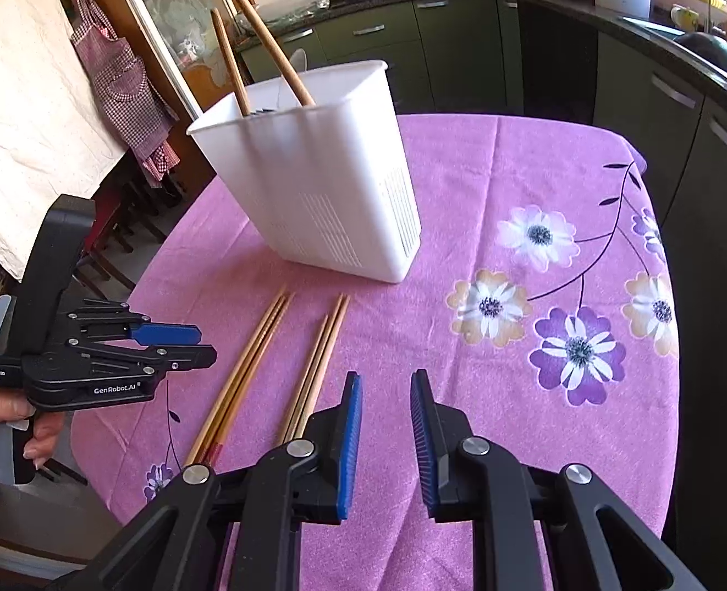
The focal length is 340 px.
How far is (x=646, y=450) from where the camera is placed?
0.141 metres

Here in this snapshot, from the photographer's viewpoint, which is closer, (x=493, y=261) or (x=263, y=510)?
(x=263, y=510)

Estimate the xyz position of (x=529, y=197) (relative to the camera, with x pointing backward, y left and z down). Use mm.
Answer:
(-282, -155, -93)

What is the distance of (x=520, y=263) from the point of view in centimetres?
24.6

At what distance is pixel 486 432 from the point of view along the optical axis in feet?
0.614

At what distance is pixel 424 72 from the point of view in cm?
143.1

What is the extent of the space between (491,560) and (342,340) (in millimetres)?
217

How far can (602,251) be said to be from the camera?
0.751 feet

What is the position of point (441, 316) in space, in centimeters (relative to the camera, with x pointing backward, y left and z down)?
(-24.2, -5.7, 1.5)

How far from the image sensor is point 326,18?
3.912 ft

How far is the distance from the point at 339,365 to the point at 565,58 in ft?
3.759

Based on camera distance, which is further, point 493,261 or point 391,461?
point 493,261

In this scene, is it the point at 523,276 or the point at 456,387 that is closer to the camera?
the point at 456,387

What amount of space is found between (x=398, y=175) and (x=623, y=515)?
20.9 centimetres

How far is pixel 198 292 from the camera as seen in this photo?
342 millimetres

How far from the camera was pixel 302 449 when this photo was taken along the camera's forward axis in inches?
3.04

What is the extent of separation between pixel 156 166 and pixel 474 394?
1.472 m

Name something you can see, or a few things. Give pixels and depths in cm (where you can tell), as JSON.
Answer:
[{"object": "round table", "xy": [494, 214], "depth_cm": 28.2}, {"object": "checked apron", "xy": [120, 86]}]
